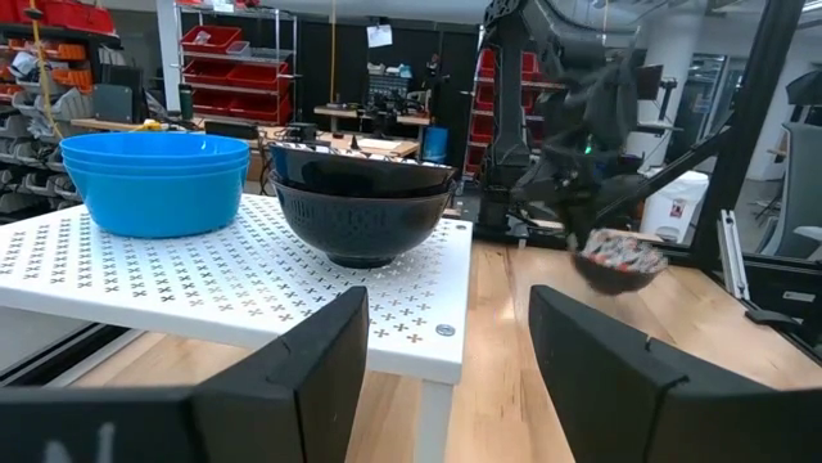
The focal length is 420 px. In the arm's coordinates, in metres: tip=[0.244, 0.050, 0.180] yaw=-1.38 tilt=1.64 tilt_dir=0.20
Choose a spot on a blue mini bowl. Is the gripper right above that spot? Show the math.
Blue mini bowl: at (172, 171)
Spot straight below the gripper: below the picture
Offset right in the picture ≈ -0.166 m
Offset up in the picture ≈ 0.164 m
Picture right, in the arm's axes = (cos(yaw), sin(yaw)) = (cos(-1.38), sin(-1.38)) = (0.190, -0.982)
Picture up, in the arm's axes = (-sin(yaw), cos(yaw)) = (0.982, 0.190)
Move = offset right · picture right + offset up · picture up = -0.166 · (0.190, -0.982) + 0.164 · (0.982, 0.190) = (0.130, 0.194) m
Target = tip + move = (0.244, 0.050) + (0.130, 0.194) = (0.374, 0.244) m
Length of the move = √(0.130² + 0.194²) = 0.234 m
Lined up (within 0.02 m)? 0.234 ≥ 0.02, so no
